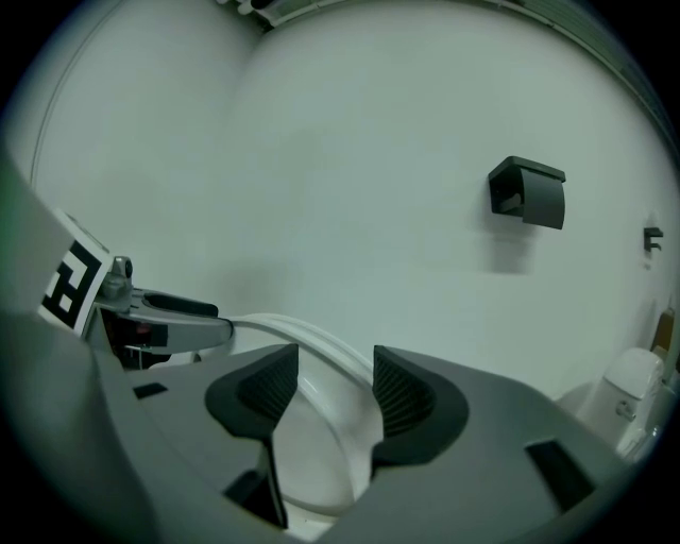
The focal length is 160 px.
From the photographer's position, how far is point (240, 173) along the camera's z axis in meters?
0.522

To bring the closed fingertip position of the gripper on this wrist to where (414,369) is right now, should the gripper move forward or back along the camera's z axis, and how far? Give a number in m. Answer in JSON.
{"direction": "back", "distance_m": 0.045}

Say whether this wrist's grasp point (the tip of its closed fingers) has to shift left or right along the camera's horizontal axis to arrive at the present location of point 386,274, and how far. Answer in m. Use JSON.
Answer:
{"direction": "right", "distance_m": 0.122}

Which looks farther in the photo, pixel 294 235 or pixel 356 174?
pixel 294 235

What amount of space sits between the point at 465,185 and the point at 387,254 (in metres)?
0.262

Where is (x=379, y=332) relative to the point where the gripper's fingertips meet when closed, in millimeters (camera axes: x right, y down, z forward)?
(114, 116, 295)

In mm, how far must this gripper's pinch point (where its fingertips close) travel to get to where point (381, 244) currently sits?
317

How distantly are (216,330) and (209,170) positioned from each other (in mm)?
907

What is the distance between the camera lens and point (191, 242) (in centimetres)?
59.8

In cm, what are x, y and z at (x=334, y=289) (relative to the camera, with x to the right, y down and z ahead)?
(-1.5, 5.8, 43.5)

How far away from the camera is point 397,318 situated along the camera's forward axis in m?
0.384

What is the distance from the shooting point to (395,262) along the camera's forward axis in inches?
14.78

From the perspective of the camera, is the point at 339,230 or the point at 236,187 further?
the point at 236,187

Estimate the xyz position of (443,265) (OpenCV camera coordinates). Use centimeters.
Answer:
(24.5, -0.8, 33.9)

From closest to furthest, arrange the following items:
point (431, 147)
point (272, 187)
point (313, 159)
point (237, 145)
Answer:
point (431, 147), point (313, 159), point (272, 187), point (237, 145)

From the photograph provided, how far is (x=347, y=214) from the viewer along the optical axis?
1.322ft

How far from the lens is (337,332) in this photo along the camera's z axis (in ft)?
1.451

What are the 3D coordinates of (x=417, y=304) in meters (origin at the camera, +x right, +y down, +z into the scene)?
(0.190, 0.089, 0.366)

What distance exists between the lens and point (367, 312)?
0.409 metres

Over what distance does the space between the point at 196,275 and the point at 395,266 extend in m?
0.850

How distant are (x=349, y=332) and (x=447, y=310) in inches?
10.42

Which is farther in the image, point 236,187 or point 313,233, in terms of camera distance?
point 236,187

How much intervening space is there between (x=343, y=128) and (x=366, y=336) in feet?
1.967

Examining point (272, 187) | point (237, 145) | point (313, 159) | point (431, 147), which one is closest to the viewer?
point (431, 147)

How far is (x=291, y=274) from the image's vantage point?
477 mm

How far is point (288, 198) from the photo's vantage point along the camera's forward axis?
0.457 m

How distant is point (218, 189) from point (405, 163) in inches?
29.62
